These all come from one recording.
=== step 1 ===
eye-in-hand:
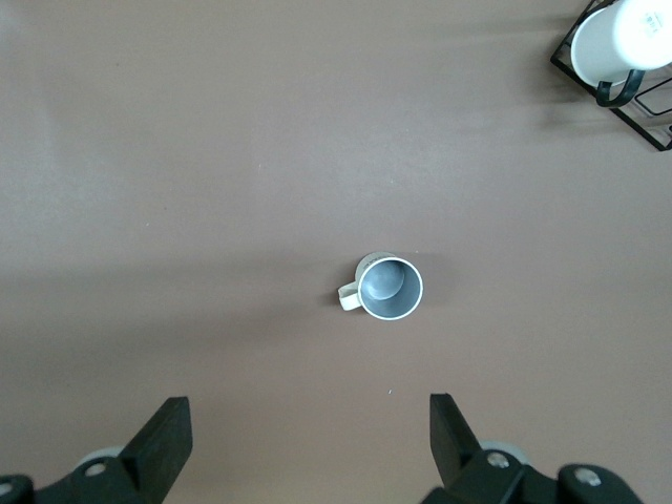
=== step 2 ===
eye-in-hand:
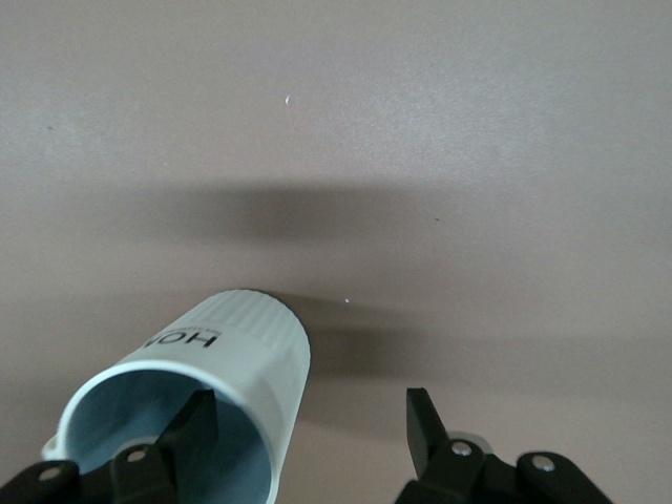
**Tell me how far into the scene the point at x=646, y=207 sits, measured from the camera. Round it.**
approximately 20 centimeters

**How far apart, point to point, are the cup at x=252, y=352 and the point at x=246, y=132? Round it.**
approximately 11 centimeters

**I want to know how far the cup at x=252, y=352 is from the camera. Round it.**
approximately 17 centimeters

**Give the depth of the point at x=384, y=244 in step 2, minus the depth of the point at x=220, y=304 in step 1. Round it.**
-40 centimeters

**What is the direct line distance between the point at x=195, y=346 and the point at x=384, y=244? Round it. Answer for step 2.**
approximately 11 centimeters

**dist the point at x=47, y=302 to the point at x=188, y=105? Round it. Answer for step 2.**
approximately 15 centimeters

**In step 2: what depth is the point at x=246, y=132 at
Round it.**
approximately 21 centimeters

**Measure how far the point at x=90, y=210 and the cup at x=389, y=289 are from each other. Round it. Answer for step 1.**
approximately 45 centimeters

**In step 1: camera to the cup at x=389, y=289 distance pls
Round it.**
approximately 61 centimeters

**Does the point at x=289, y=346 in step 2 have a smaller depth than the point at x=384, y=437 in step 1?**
yes

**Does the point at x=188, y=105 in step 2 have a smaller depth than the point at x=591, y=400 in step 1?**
yes

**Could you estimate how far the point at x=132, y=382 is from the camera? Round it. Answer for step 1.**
approximately 62 centimeters

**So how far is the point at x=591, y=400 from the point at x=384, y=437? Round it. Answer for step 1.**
approximately 34 centimeters

